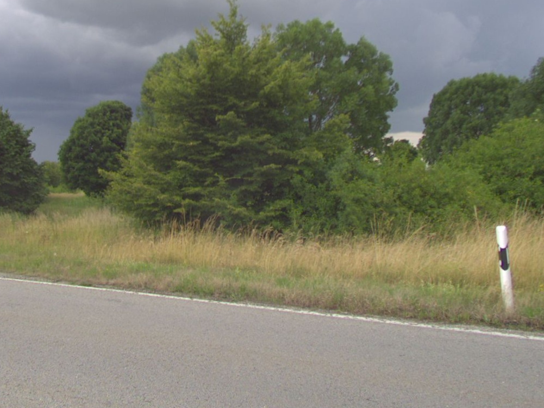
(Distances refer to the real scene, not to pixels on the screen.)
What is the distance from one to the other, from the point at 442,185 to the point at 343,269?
6.97 metres

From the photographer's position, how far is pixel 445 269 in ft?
29.9

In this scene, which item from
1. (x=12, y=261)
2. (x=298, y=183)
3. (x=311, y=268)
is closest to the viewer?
(x=311, y=268)

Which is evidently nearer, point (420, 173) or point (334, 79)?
point (420, 173)

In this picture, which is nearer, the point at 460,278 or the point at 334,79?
the point at 460,278

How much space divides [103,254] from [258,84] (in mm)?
6570

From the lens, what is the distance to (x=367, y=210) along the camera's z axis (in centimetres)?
1422

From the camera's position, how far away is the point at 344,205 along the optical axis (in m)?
14.3

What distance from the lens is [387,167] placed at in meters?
16.7

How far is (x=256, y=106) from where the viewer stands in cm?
1743

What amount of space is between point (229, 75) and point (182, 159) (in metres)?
2.86

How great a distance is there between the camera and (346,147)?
15303 mm

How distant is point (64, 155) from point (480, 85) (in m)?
35.5

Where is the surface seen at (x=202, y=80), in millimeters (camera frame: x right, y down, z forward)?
(-1812, -3172, 14152)

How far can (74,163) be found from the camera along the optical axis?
48916 millimetres

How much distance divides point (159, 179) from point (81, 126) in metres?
38.4

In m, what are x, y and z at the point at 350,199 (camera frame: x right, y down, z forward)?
(1.82, -0.13, 13.64)

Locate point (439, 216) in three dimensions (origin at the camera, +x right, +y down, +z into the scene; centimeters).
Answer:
(446, 30, 1600)

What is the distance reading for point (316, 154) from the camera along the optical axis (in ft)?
47.9

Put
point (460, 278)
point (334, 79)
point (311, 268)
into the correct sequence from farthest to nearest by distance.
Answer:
point (334, 79), point (311, 268), point (460, 278)

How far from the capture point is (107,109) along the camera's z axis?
5067cm

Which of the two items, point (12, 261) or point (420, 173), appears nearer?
point (12, 261)

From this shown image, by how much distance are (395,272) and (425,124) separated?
36.9m
